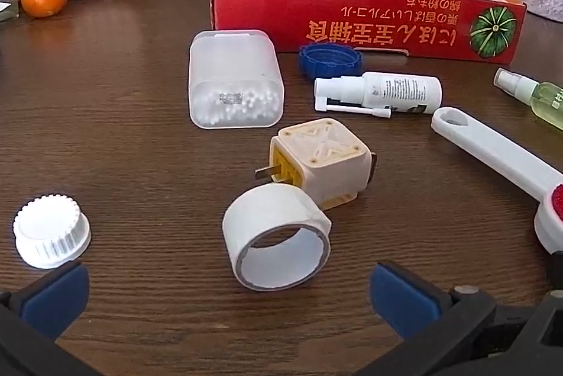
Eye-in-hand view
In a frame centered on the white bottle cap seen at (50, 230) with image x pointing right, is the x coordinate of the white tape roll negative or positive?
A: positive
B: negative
A

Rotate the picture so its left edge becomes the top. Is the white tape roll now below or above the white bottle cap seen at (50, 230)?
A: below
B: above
A

